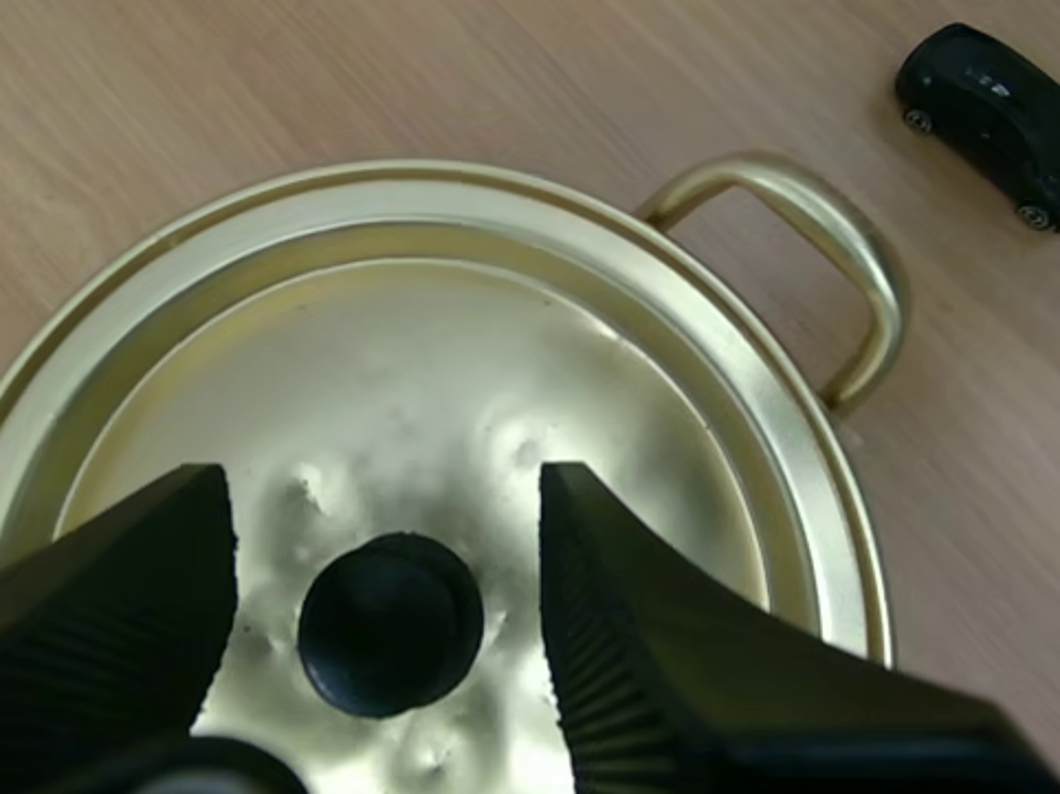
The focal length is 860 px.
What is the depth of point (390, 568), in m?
0.128
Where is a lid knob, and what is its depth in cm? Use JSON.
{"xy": [392, 619], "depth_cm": 12.6}
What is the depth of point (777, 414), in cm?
16.0
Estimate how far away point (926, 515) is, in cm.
22.5
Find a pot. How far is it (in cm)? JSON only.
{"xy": [810, 416], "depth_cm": 15.9}
